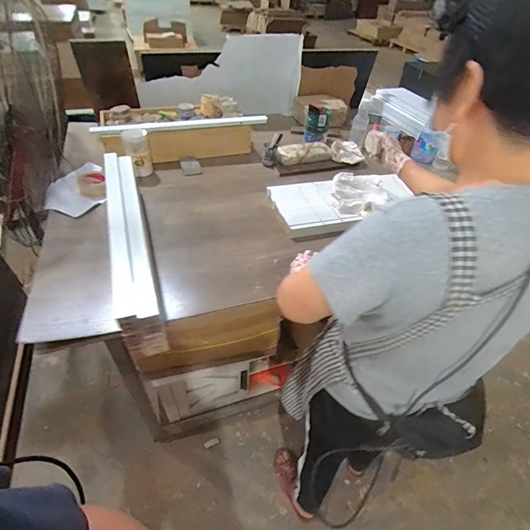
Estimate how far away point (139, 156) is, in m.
1.05
